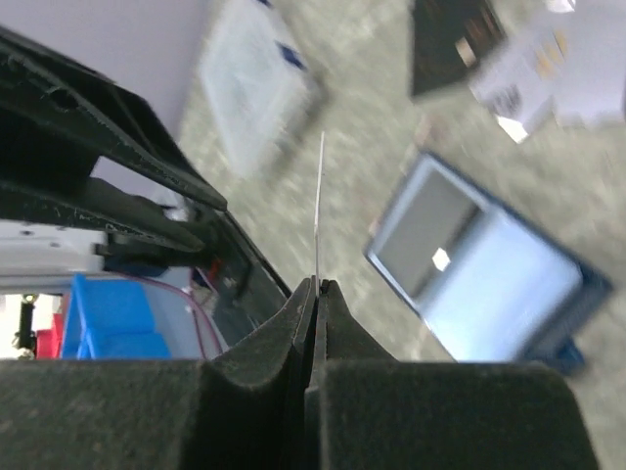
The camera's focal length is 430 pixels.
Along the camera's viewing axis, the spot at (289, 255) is 0.46 m out.
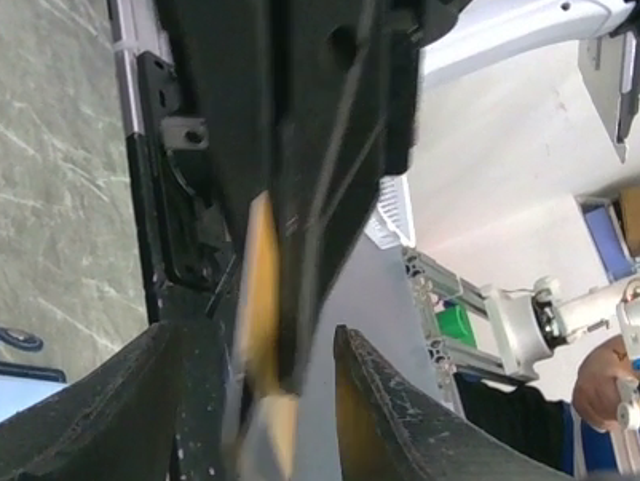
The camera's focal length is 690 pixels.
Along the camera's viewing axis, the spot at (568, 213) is 2.50 m out.
